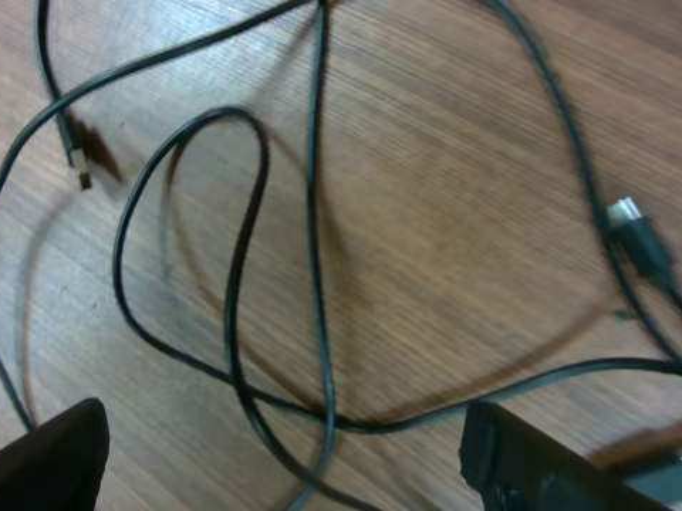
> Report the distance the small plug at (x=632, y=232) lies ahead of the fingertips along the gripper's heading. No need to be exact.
6 centimeters.
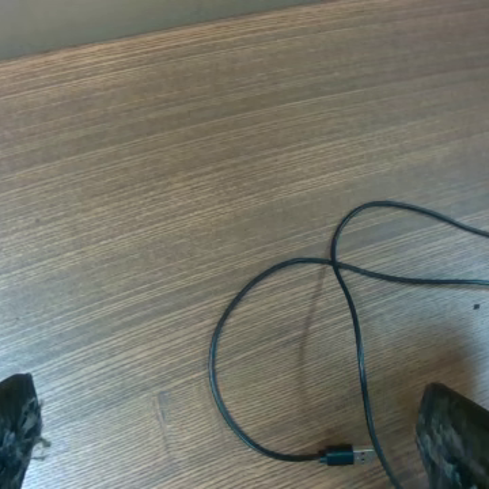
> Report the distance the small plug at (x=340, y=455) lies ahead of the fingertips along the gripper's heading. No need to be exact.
12 centimeters.
